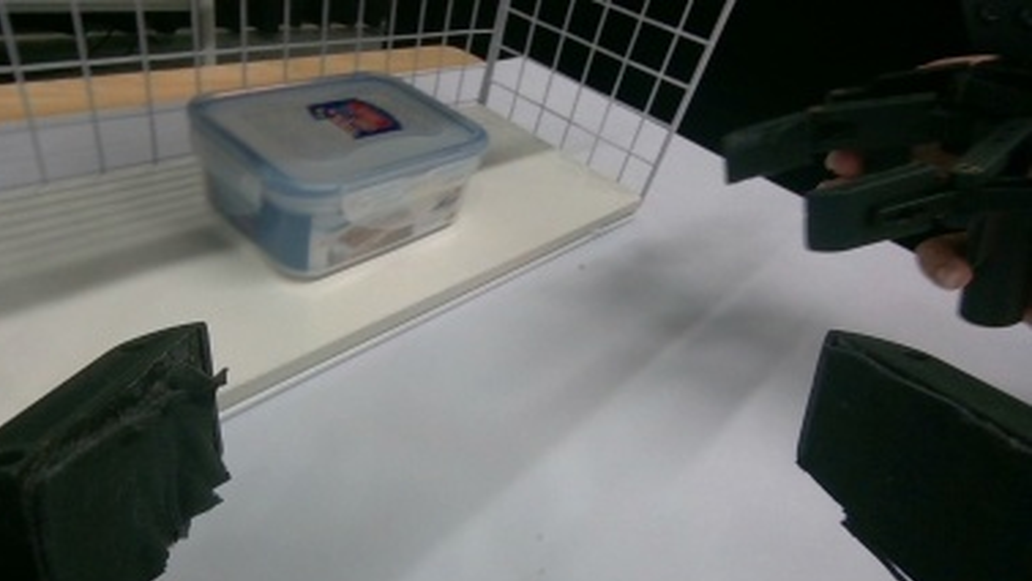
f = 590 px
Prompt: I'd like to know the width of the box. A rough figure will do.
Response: ~5 inches

